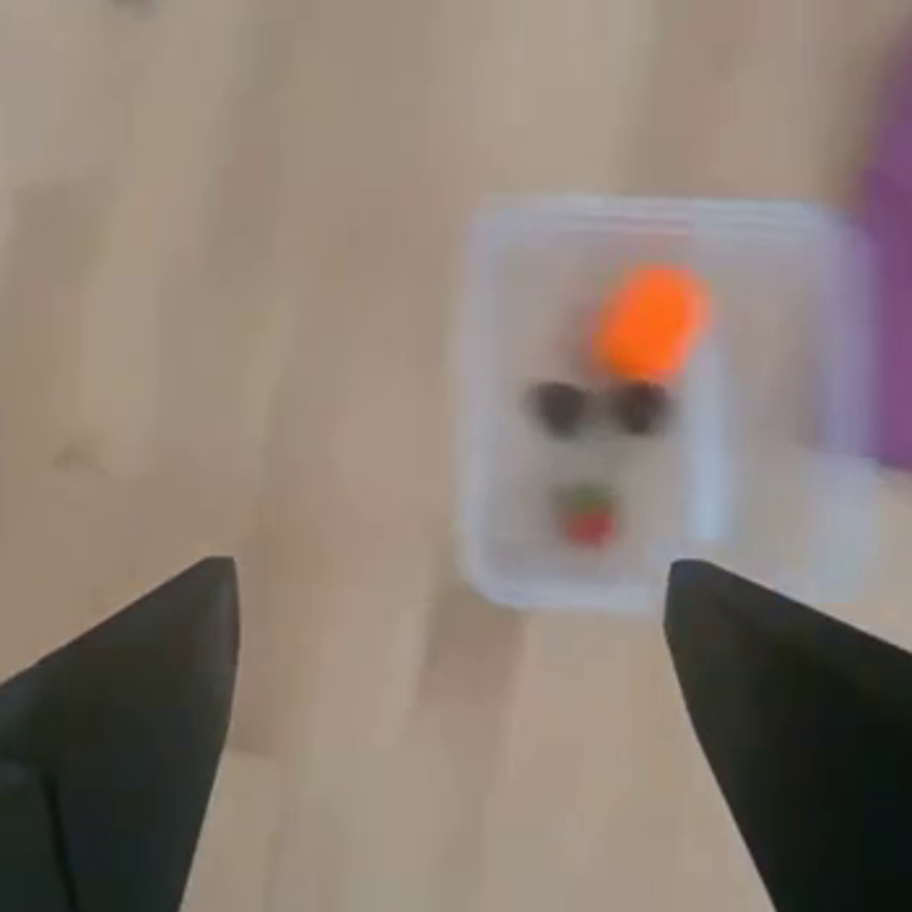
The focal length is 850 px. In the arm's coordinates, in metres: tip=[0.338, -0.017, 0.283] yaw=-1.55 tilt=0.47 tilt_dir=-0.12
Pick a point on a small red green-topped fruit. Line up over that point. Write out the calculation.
Small red green-topped fruit: pixel (585, 505)
Spot straight below the gripper: (333, 564)
Gap right in the picture ≈ 0.121 m
Gap up in the picture ≈ 0.027 m
Picture right, in the arm's axes = (cos(yaw), sin(yaw)) = (cos(-1.55), sin(-1.55)) = (0.021, -1.000)
Picture up, in the arm's axes = (-sin(yaw), cos(yaw)) = (1.000, 0.021)
Move = gap right · picture right + gap up · picture up = 0.121 · (0.021, -1.000) + 0.027 · (1.000, 0.021) = (0.030, -0.120) m
New position = tip + move = (0.338, -0.017) + (0.030, -0.120) = (0.368, -0.137) m
Length of the move = √(0.030² + (-0.120)²) = 0.124 m
Lined up already (within 0.02 m)? 0.124 ≥ 0.02, so no
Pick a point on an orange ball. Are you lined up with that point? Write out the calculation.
Orange ball: pixel (650, 326)
Spot straight below the gripper: (333, 564)
Gap right in the picture ≈ 0.137 m
Gap up in the picture ≈ 0.105 m
Picture right, in the arm's axes = (cos(yaw), sin(yaw)) = (cos(-1.55), sin(-1.55)) = (0.021, -1.000)
Picture up, in the arm's axes = (-sin(yaw), cos(yaw)) = (1.000, 0.021)
Move = gap right · picture right + gap up · picture up = 0.137 · (0.021, -1.000) + 0.105 · (1.000, 0.021) = (0.108, -0.135) m
New position = tip + move = (0.338, -0.017) + (0.108, -0.135) = (0.446, -0.152) m
Length of the move = √(0.108² + (-0.135)²) = 0.173 m
Lined up (within 0.02 m)? 0.173 ≥ 0.02, so no
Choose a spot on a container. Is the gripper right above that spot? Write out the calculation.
Container: pixel (741, 489)
Spot straight below the gripper: (333, 564)
Gap right in the picture ≈ 0.201 m
Gap up in the picture ≈ 0.036 m
Picture right, in the arm's axes = (cos(yaw), sin(yaw)) = (cos(-1.55), sin(-1.55)) = (0.021, -1.000)
Picture up, in the arm's axes = (-sin(yaw), cos(yaw)) = (1.000, 0.021)
Move = gap right · picture right + gap up · picture up = 0.201 · (0.021, -1.000) + 0.036 · (1.000, 0.021) = (0.040, -0.200) m
New position = tip + move = (0.338, -0.017) + (0.040, -0.200) = (0.378, -0.217) m
Length of the move = √(0.040² + (-0.200)²) = 0.204 m
Lined up (within 0.02 m)? 0.204 ≥ 0.02, so no
